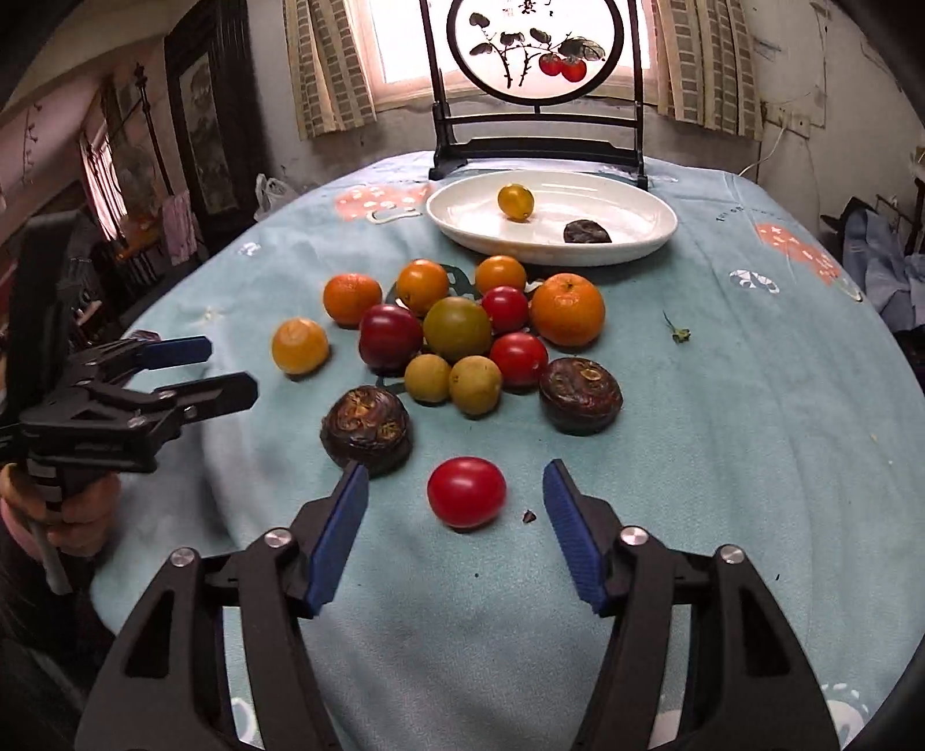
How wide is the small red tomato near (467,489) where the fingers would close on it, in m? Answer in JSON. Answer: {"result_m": 0.030}
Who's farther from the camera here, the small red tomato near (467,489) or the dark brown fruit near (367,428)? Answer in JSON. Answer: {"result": "dark brown fruit"}
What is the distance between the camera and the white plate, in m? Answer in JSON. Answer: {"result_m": 0.322}
